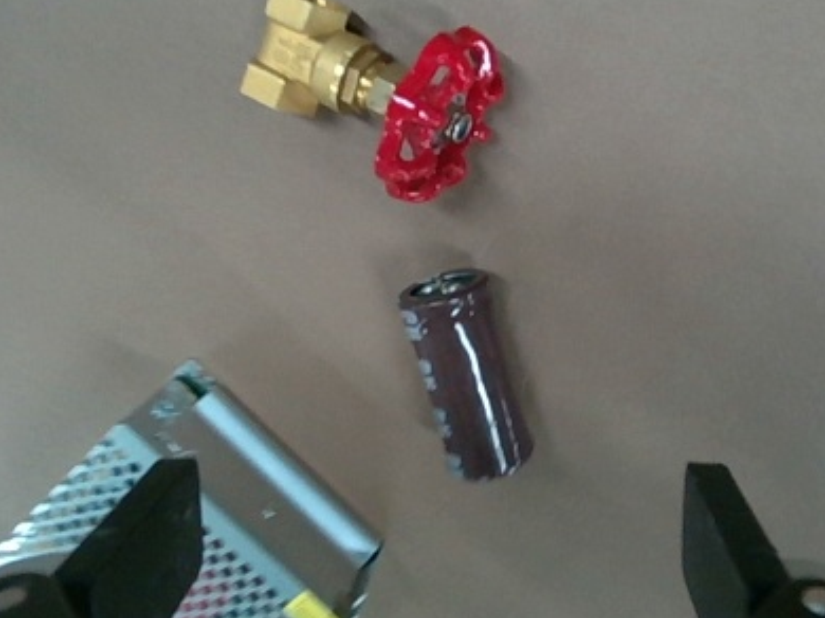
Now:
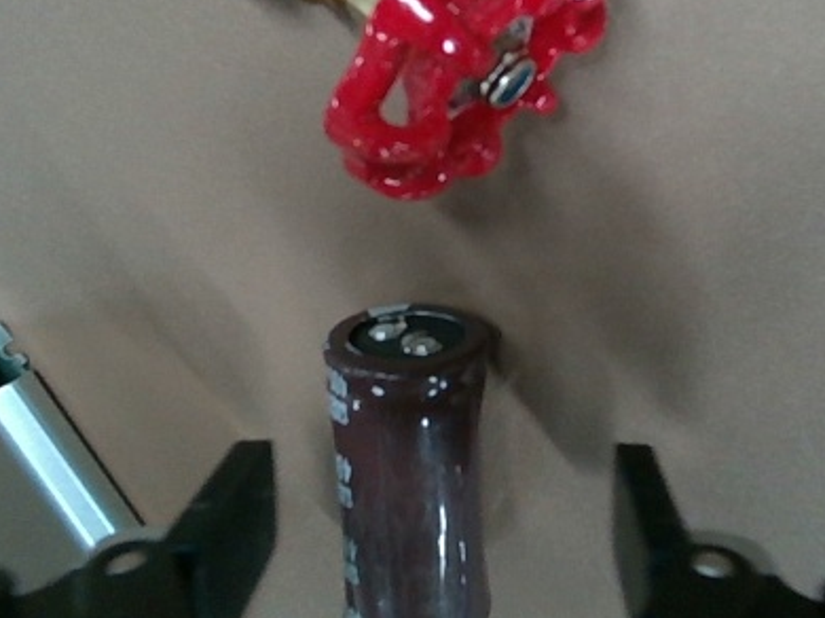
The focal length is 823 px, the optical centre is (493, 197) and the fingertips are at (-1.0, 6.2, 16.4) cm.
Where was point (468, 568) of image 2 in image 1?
[510, 411]
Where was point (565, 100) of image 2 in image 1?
[496, 131]
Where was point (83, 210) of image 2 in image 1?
[232, 272]
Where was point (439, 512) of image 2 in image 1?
[483, 378]
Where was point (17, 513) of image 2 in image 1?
[232, 465]
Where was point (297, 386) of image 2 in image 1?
[386, 344]
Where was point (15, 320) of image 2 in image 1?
[201, 355]
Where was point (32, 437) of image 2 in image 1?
[228, 422]
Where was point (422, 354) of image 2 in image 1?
[453, 291]
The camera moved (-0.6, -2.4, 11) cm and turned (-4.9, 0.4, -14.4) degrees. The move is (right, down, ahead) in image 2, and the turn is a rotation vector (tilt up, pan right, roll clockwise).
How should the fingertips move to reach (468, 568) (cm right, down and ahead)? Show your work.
Same point in image 1: (510, 411)
Lens distortion: small
With the camera's turn undone = (510, 411) rotated by (4.9, -0.4, 14.4) degrees = (460, 335)
Disparity in y = 335 - 568 = -233 px
Pixels from centre = 335 - 197 = 138 px
Depth = (focal length · move down - pixels from centre · move ahead) / disparity = (823 · (-2.4) - 138 · 11) / (-233) = (-1975.2 - 1518) / (-233) = -3493.2 / (-233) = 15.0 cm
Right of the camera = (x - centre x) · depth / focal length = (468 - 493) · 15.0 / 823 = -0.5 cm
Down from the camera = (y - centre y) · depth / focal length = (568 - 197) · 15.0 / 823 = 6.8 cm
Offset = (right, down, depth) - fingertips = (-0.5, 6.8, 15.0) - (-1.0, 6.2, 16.4) = (0.5, 0.6, -1.4) cm
Would the fingertips close on that exact spot? yes
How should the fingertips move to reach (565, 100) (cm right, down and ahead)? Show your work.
Same point in image 1: (496, 131)
Lens distortion: small
With the camera's turn undone = (496, 131) rotated by (4.9, -0.4, 14.4) degrees = (516, 62)
Disparity in x = 516 - 565 = -49 px
Pixels from centre = 516 - 493 = 23 px
Depth = (focal length · move right - pixels from centre · move ahead) / disparity = (823 · (-0.6) - 23 · 11) / (-49) = (-493.8 - 253) / (-49) = -746.8 / (-49) = 15.2 cm
Right of the camera = (x - centre x) · depth / focal length = (565 - 493) · 15.2 / 823 = 1.3 cm
Down from the camera = (y - centre y) · depth / focal length = (100 - 197) · 15.2 / 823 = -1.8 cm
Offset = (right, down, depth) - fingertips = (1.3, -1.8, 15.2) - (-1.0, 6.2, 16.4) = (2.3, -8.0, -1.2) cm
Would the fingertips close on that exact spot? no
